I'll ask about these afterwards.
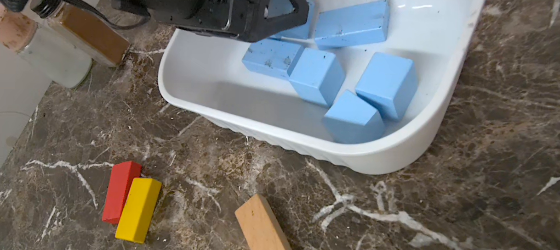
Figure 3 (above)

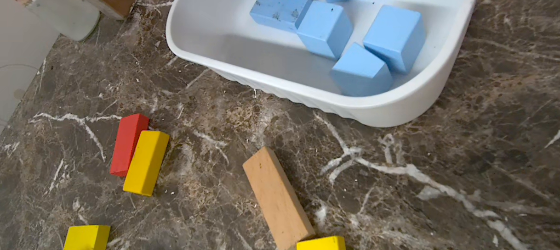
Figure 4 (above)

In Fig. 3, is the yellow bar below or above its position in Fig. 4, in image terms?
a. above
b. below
b
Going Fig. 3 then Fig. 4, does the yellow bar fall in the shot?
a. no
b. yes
a
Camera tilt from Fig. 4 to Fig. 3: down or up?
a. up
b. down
a
